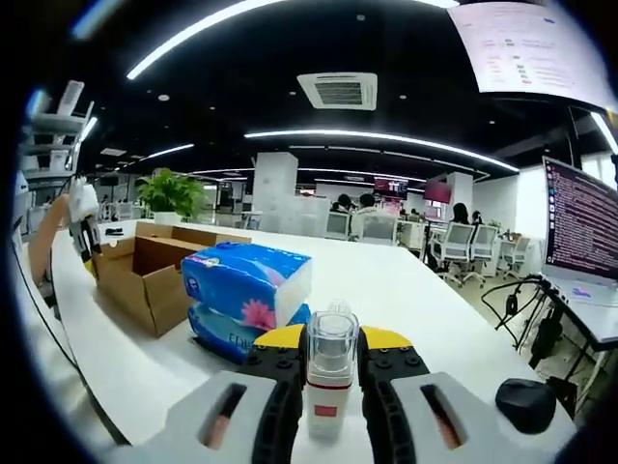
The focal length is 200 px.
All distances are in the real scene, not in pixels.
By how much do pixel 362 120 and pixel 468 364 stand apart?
12.448 feet

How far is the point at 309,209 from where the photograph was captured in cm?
129.2

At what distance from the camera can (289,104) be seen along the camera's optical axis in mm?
2786

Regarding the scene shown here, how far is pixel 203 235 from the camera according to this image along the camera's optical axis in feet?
1.612

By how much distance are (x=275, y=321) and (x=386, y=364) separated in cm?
12.5

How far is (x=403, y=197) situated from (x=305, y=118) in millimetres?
2301

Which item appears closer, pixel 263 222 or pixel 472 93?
pixel 263 222

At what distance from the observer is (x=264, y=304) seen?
0.548 feet

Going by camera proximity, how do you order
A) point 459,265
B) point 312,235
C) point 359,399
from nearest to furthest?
point 359,399 → point 312,235 → point 459,265

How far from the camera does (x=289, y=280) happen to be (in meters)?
0.189

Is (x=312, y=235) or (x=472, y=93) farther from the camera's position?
(x=472, y=93)

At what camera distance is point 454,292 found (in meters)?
0.460

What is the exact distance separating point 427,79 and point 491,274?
3563 millimetres

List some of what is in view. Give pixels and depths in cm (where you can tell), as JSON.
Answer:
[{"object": "small clear-capped bottle", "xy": [329, 372]}, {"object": "white table", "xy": [406, 290], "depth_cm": 47.5}]

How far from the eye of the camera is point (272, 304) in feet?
0.542

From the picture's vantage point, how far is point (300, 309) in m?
0.222

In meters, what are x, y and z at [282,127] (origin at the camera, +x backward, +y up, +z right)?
(-3.670, 2.207, -0.876)

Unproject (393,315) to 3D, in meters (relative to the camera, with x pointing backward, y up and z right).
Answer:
(-0.347, -0.151, 0.128)
